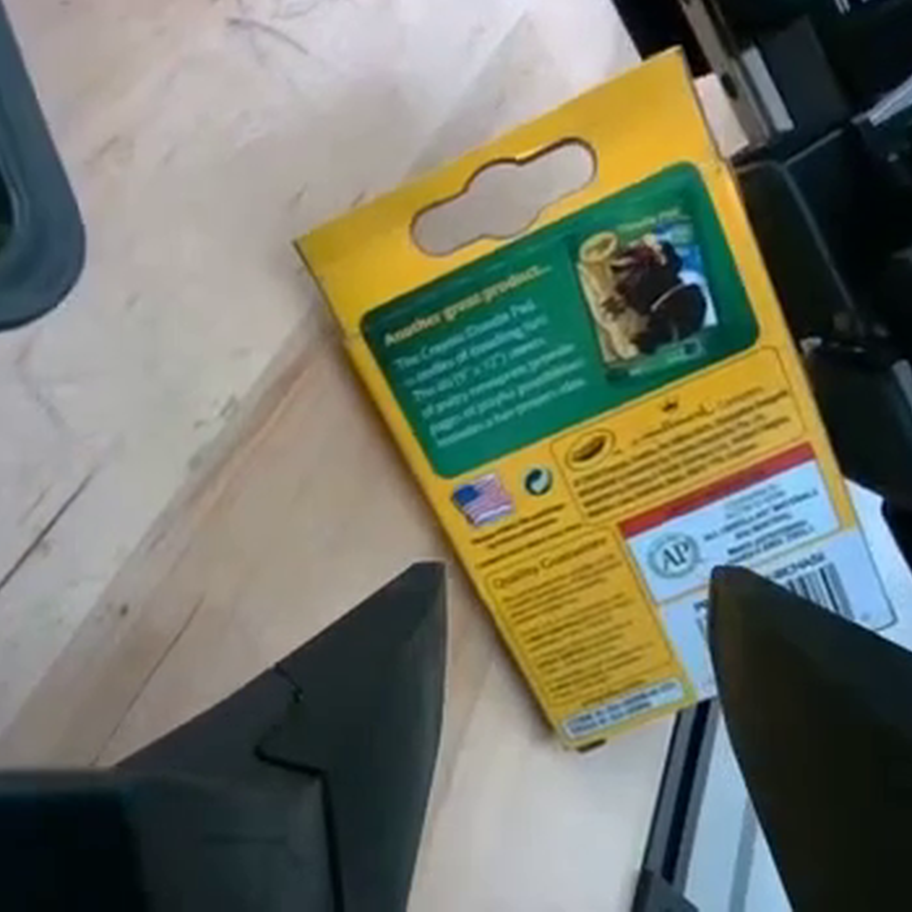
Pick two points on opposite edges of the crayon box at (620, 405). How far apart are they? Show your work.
Actual size ≈ 7.1 cm
Opposite edges: (422, 493), (787, 333)
Apparent size = √((787 − 422)² + (493 − 333)²) = 399 px
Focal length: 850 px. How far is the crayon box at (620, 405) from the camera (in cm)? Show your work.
Depth = focal length × actual size / apparent size = 850 × 7.1 / 399 = 15.1 cm
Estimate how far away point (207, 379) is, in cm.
13.1
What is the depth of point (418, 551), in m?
0.159
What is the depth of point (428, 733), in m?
0.092
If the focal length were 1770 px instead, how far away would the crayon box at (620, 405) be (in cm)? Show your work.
Depth = focal length × actual size / apparent size = 1770 × 7.1 / 399 = 31.5 cm
